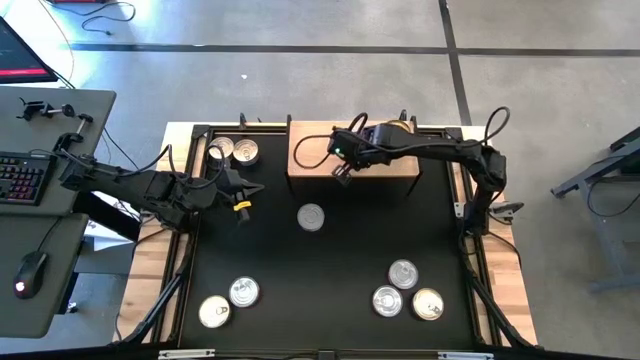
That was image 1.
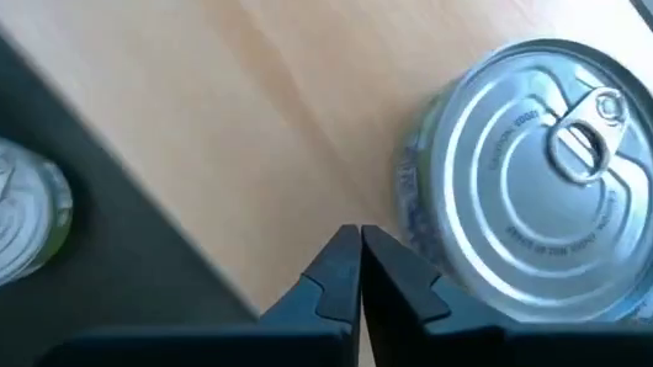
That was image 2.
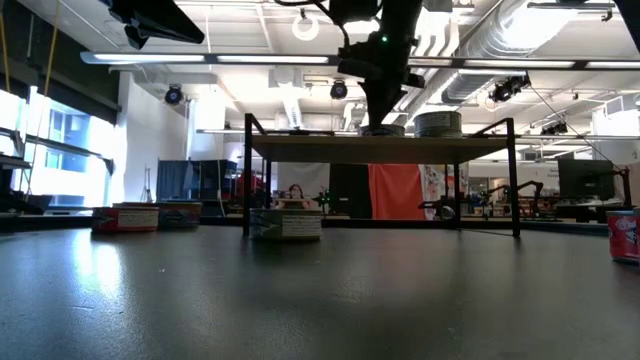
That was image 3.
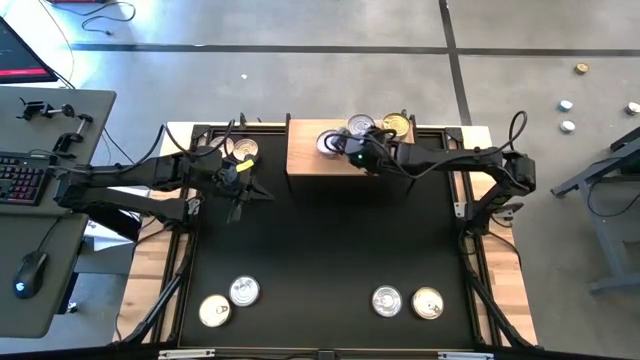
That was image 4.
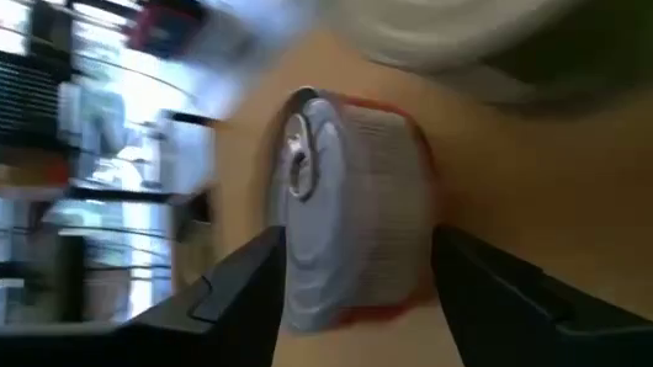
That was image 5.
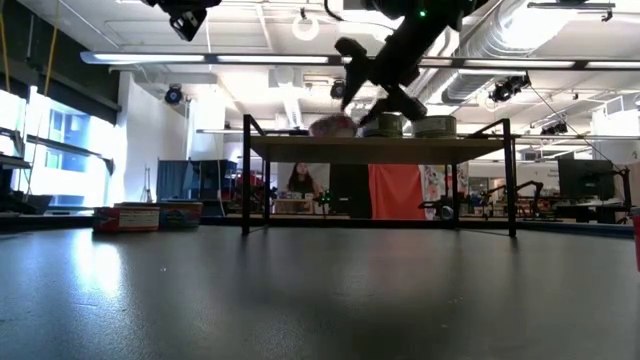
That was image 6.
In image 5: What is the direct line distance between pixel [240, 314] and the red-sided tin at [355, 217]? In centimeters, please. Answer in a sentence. I'd say 5 cm.
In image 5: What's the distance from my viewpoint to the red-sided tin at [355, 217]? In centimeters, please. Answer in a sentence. It's roughly 11 cm from the lens.
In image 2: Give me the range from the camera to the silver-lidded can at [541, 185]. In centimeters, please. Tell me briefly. Around 13 cm.
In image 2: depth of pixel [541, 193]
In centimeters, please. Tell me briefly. About 13 cm.
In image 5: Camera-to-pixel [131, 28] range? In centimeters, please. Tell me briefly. 258 cm.
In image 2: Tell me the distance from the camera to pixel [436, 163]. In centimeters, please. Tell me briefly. Around 12 cm.
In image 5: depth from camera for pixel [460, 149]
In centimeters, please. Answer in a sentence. The depth is 15 cm.
